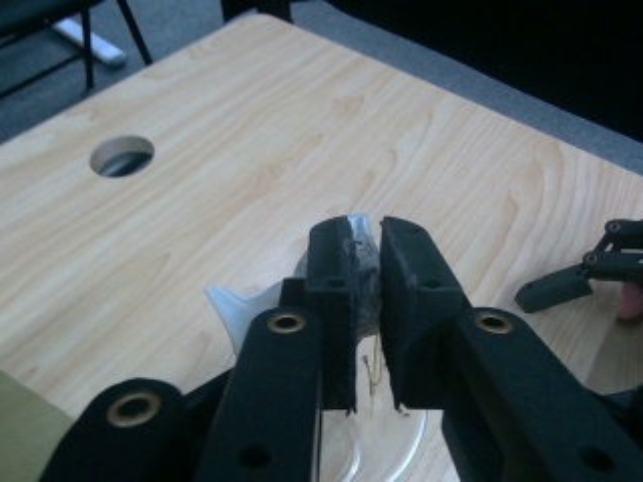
**Question:** From the viewpoint of this shot, is the spot at [346, 374] under 0.15 m away?
**Answer:** yes

**Question:** I need to know if the spot at [593, 95] is closer than 0.8 m to the camera.
**Answer:** no

**Question:** For the log: distance between the spot at [312, 119] and the spot at [346, 374]?
**Answer:** 0.328 m

